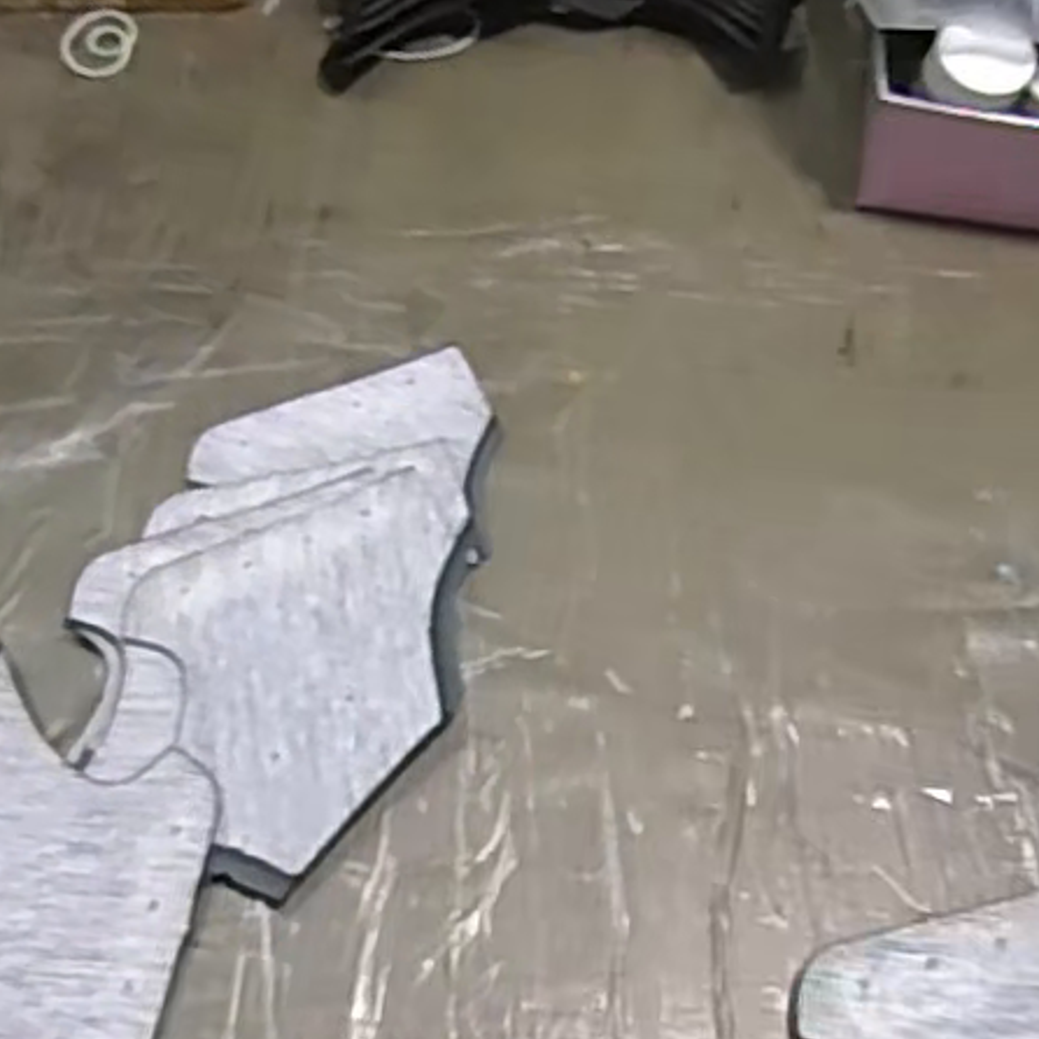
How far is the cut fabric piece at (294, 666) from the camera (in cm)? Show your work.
Edges: (120, 632), (452, 481)
Real span ≈ 11.6 cm
Span in the image = sqrt((452 - 120)^2 + (632 - 481)^2) = 365 px
Focal length ≈ 1380 px
Distance from the camera = focal length * real span / span in the image = 1380 * 11.6 / 365 = 43.9 cm
